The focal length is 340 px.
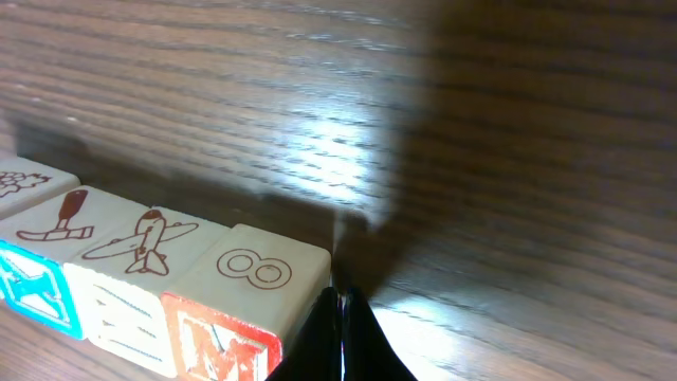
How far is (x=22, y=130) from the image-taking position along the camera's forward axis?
0.115 m

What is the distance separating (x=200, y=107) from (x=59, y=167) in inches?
2.68

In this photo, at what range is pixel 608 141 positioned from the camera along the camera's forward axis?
6.2cm

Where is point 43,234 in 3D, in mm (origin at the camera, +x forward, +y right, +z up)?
(92, -79, -12)

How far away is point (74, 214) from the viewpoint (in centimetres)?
10.0

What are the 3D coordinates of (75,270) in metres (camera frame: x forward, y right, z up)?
(0.084, -0.064, -0.020)

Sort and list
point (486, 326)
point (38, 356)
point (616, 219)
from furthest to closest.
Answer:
point (38, 356) → point (486, 326) → point (616, 219)

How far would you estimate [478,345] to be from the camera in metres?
0.091

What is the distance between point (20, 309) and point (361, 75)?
0.121 metres

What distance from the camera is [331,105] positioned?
0.076 metres

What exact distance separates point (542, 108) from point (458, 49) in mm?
19

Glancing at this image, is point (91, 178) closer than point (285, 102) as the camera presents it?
No

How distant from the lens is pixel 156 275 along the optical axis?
83 mm

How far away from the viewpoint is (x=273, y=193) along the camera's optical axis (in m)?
0.092

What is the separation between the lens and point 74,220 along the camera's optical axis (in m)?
0.098

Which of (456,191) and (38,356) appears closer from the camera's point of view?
(456,191)

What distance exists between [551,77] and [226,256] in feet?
0.265
